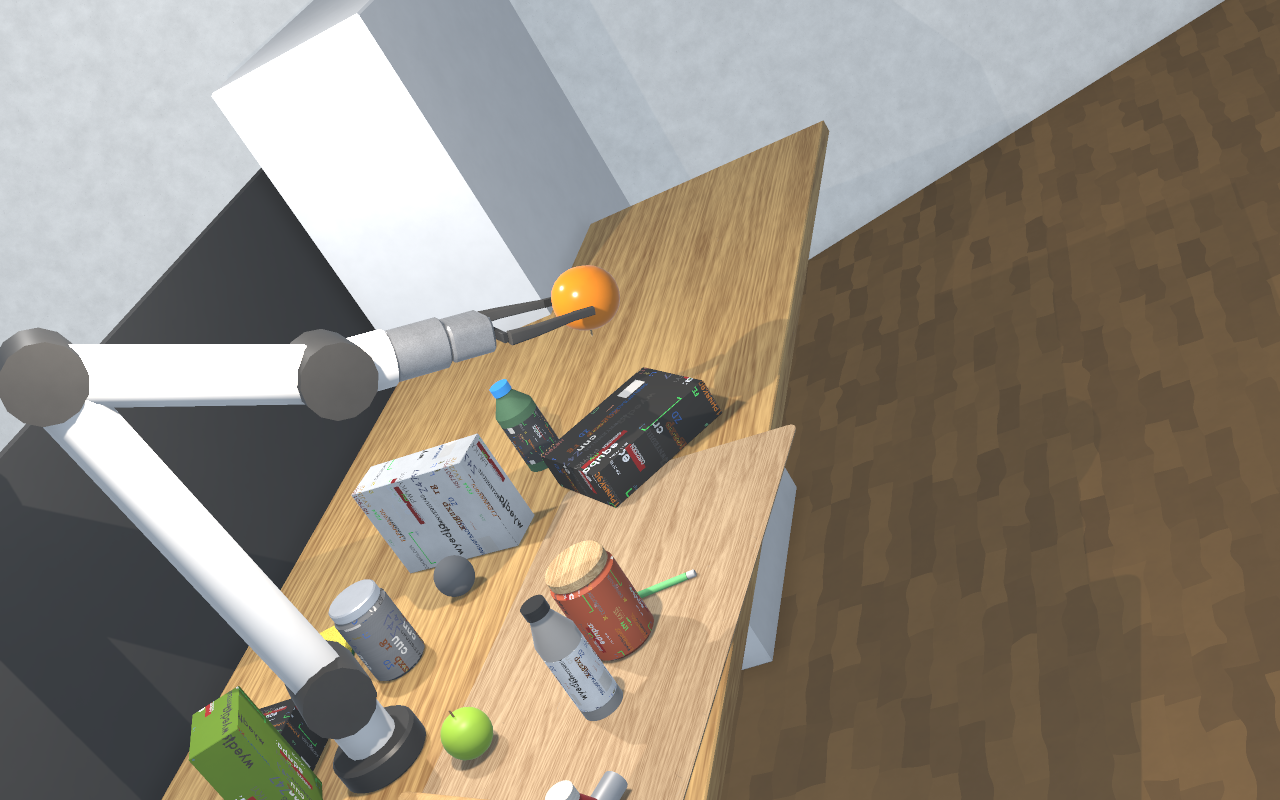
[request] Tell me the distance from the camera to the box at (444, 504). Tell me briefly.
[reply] 2.07 meters from the camera.
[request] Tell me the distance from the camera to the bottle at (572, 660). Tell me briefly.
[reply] Close to 1.60 meters.
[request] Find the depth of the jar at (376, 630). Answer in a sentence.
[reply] The camera is 1.91 meters from the jar at (376, 630).
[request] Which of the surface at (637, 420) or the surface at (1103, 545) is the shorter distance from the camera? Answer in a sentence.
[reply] The nearer one is the surface at (637, 420).
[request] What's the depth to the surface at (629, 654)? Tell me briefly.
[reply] Looks like 1.71 meters.
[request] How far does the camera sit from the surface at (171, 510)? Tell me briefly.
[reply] Around 1.60 meters.
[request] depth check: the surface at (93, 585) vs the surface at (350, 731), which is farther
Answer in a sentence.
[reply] The surface at (93, 585) is more distant.
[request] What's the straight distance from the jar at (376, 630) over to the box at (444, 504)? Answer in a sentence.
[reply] My estimate is 0.23 meters.
